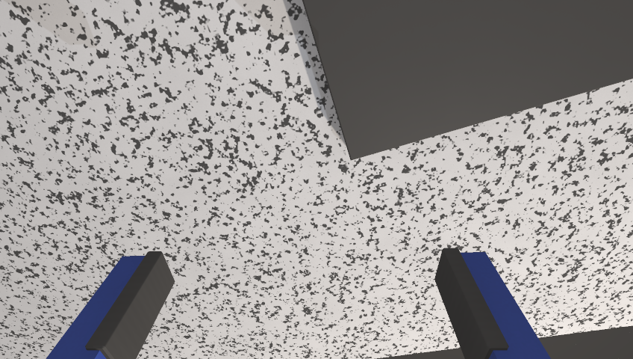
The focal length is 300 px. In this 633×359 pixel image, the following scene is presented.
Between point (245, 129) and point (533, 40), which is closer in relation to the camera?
point (533, 40)

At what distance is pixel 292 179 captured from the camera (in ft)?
0.756

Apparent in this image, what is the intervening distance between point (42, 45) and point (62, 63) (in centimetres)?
1.3

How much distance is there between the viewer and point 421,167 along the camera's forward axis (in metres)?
0.225

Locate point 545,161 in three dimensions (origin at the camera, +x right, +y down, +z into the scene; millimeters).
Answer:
(169, -13, 221)

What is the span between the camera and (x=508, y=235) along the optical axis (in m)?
0.255

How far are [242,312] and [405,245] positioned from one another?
0.177 metres

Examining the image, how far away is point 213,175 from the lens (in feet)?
0.752

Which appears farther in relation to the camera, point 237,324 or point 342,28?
point 237,324

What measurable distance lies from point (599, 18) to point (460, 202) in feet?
0.444

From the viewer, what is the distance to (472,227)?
9.89 inches

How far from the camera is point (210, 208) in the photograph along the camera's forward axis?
0.244m

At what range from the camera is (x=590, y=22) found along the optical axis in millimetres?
159

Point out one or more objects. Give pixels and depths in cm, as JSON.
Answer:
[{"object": "box", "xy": [460, 60], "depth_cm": 16.9}]

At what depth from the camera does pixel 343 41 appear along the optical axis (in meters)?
0.164

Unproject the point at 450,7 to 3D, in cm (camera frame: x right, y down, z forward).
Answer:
(7.0, -8.9, 15.6)

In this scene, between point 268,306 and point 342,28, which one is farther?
point 268,306

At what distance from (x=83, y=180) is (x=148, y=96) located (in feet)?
0.309
